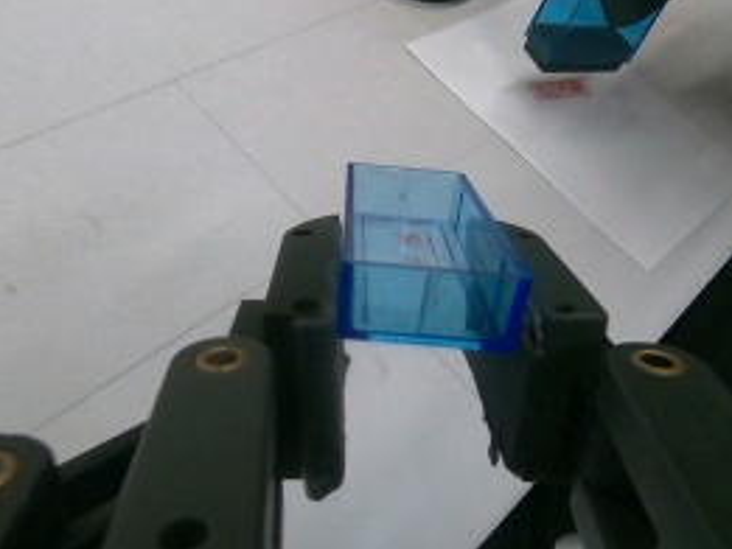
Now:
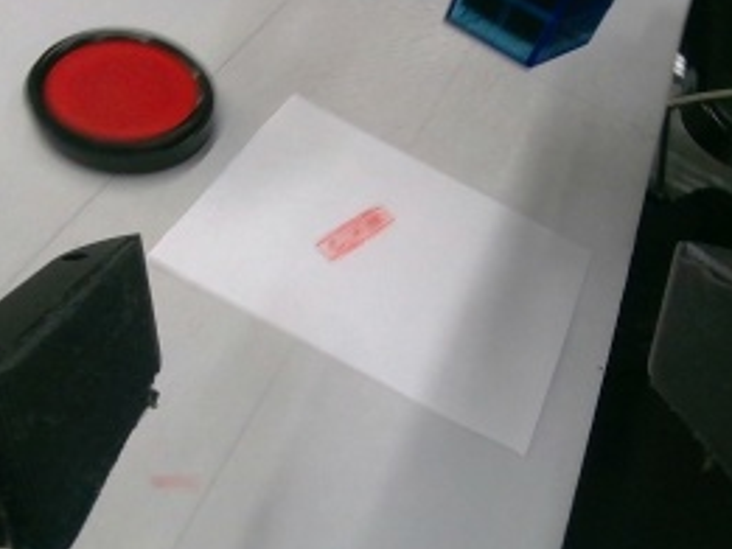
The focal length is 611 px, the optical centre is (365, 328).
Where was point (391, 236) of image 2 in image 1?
[587, 103]
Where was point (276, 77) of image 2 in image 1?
out of view
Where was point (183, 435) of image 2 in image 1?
[401, 154]
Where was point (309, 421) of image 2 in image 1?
[491, 184]
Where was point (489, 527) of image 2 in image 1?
[606, 302]
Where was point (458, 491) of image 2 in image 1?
[589, 271]
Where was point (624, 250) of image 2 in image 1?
out of view
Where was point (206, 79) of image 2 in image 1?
out of view
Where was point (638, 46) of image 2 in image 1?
out of view
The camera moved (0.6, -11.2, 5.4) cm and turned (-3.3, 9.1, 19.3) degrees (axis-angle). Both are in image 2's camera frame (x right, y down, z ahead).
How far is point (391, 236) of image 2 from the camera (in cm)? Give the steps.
In image 1: (587, 103)
Lens distortion: small
Without the rotation = (587, 103) rotated by (3.3, -9.1, -19.3) degrees = (398, 26)
Shift in y = 26 - 236 = -210 px
Pixels from centre = 26 - 328 = -302 px
Depth = (focal length * move down - pixels from centre * move ahead) / shift = (611 * (-11.2) - (-302) * 5.4) / (-210) = (-6843.2 - (-1630.8)) / (-210) = -5212.4 / (-210) = 24.8 cm
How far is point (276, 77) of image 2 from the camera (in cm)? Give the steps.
In image 1: out of view, so can't triangulate
Depth by eye: about 27.4 cm
